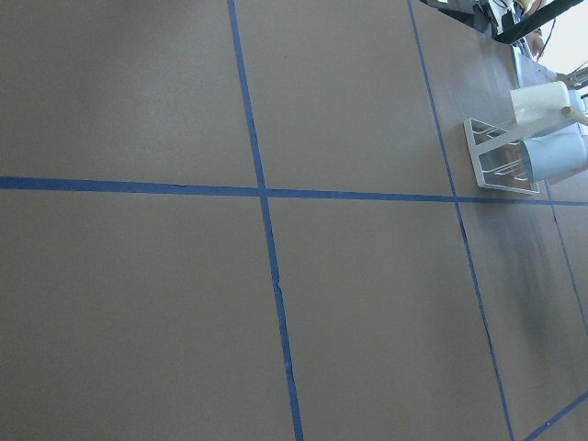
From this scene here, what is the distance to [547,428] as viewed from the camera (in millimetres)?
718

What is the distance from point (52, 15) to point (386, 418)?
541 mm

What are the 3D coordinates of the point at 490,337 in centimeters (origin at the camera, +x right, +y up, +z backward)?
(31.2, -18.3, -68.0)

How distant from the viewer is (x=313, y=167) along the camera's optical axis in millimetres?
533

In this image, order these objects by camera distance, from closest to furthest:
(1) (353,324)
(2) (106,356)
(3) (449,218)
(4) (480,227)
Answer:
1. (2) (106,356)
2. (1) (353,324)
3. (3) (449,218)
4. (4) (480,227)

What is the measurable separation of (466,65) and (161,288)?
78.5 centimetres

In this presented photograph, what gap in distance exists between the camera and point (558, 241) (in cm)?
94.1

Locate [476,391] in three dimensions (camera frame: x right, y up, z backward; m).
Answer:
(0.265, -0.246, -0.621)

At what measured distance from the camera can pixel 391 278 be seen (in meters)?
0.570

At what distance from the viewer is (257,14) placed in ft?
1.772

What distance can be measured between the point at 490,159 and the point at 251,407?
0.670 meters

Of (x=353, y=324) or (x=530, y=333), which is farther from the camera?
(x=530, y=333)

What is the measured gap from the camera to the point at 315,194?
1.717 feet

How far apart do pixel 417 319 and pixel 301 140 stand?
287 millimetres

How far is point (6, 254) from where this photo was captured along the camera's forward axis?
0.314 metres

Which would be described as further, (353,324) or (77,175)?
(353,324)

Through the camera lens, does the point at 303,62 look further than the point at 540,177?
No

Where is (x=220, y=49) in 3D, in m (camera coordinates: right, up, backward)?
(-0.084, 0.199, -0.489)

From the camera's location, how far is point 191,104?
44.6 cm

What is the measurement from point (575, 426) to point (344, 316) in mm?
600

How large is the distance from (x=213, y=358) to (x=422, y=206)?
1.332 ft

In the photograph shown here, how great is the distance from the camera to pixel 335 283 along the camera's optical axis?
0.507 m

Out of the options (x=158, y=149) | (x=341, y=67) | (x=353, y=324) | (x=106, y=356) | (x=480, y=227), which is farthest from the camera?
(x=480, y=227)
